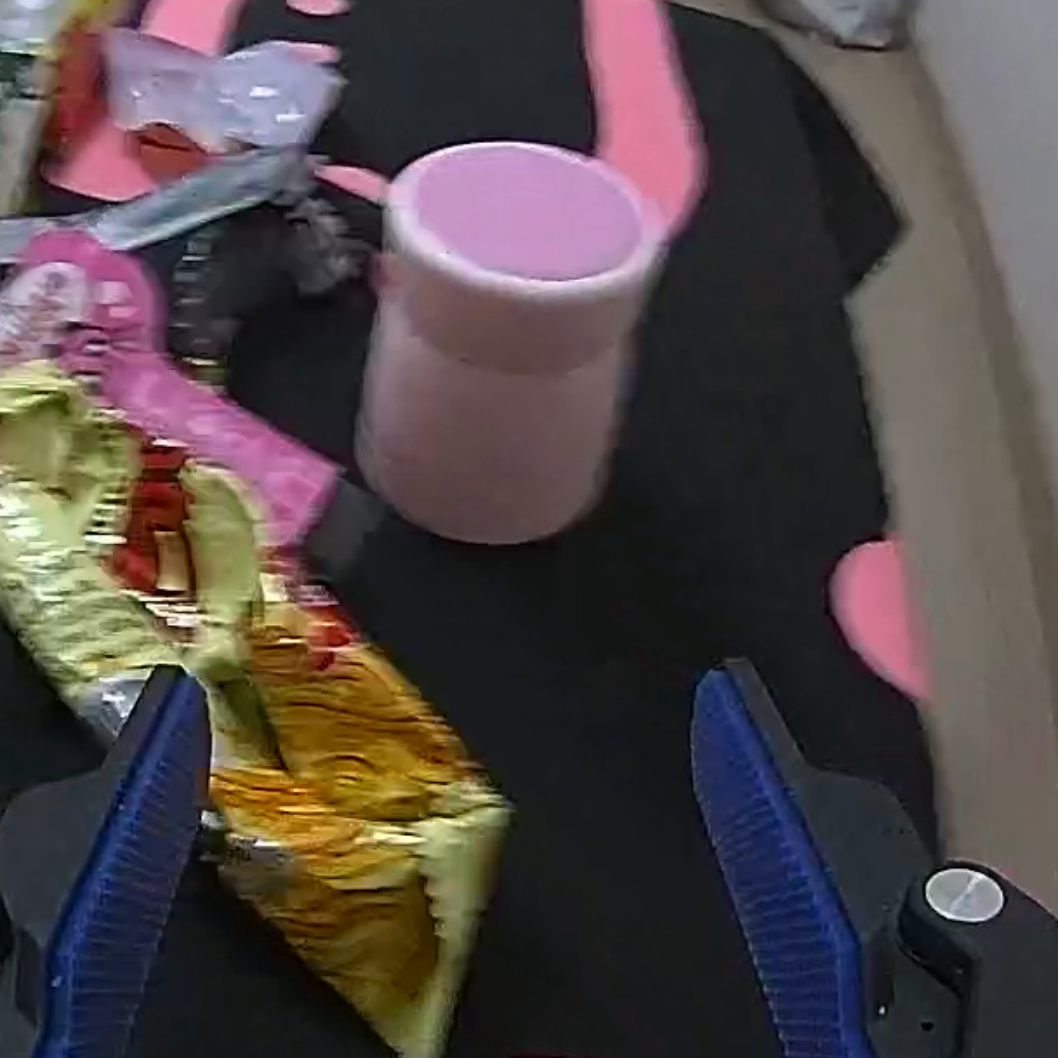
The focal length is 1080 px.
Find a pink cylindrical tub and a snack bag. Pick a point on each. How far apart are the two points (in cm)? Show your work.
Pink cylindrical tub: pixel (497, 365), depth ≈ 19.1 cm
Snack bag: pixel (257, 662), depth ≈ 15.7 cm
Offset across the image ≈ 5.9 cm
Depth offset = 19.1 - 15.7 = 3.4 cm
Straight-line distance = √(offset across the image² + depth offset²) = √(5.9² + 3.4²) = 6.8 cm
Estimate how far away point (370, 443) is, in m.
0.225
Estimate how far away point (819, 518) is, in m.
0.233
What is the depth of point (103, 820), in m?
0.088
